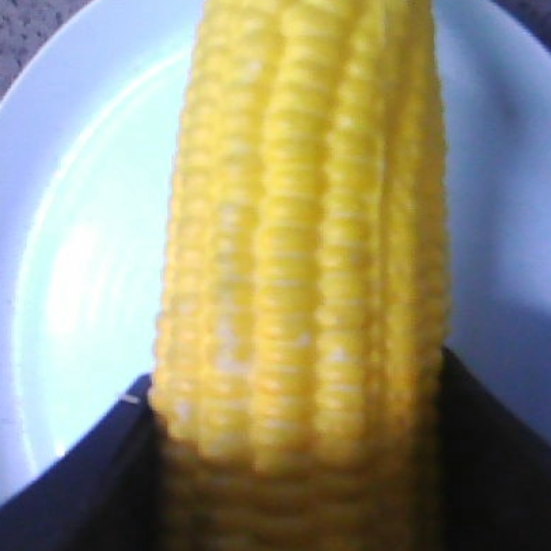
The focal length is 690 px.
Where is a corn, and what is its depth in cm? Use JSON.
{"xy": [301, 329], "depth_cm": 8.9}
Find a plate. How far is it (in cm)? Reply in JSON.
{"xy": [45, 294], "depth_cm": 19.8}
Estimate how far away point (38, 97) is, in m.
0.19
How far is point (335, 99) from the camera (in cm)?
9.7
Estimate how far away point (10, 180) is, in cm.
19.7
